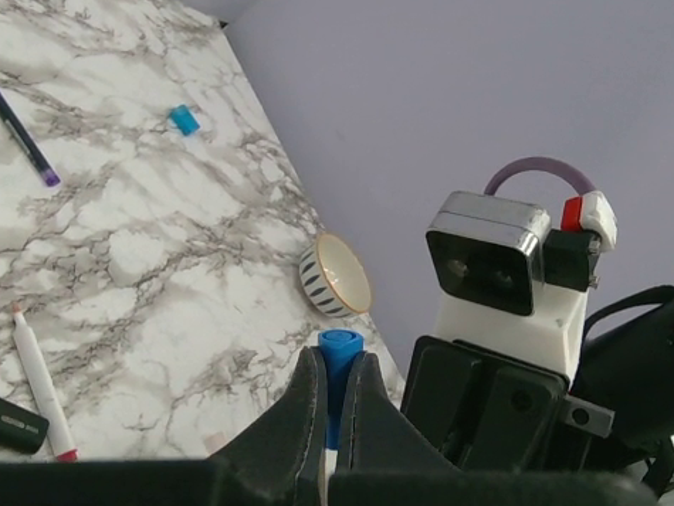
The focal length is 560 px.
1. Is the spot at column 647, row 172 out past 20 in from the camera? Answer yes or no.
Yes
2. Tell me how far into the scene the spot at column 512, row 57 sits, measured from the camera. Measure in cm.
Approx. 77.6 cm
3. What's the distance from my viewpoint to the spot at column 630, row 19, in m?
Approx. 0.714 m
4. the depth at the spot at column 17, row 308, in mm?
Approx. 381 mm
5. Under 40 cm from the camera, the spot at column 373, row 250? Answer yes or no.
No
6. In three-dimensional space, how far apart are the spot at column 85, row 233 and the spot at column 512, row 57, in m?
Approx. 0.602 m
